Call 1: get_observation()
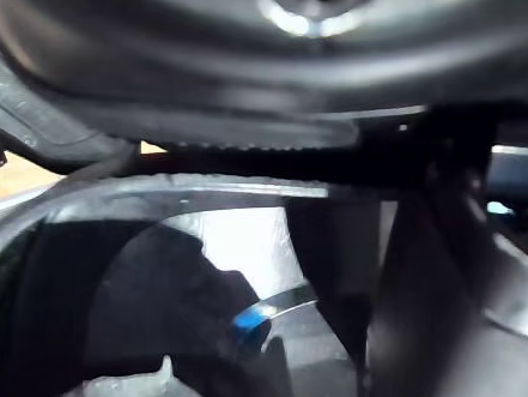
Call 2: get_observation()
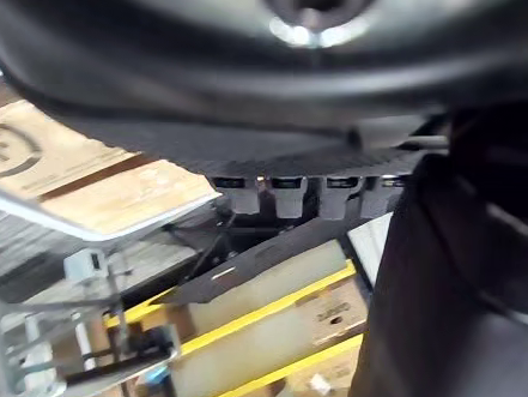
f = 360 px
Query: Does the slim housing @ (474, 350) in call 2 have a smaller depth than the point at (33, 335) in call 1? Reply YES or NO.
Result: YES.
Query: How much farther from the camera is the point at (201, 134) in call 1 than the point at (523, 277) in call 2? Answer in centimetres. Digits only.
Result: 2.2
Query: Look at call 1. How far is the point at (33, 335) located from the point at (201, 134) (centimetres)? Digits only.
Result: 11.0
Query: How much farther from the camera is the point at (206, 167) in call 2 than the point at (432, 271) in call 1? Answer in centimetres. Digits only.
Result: 3.0
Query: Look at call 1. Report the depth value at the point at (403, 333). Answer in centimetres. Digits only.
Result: 6.5
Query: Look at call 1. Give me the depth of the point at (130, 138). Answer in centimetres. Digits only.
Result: 6.7
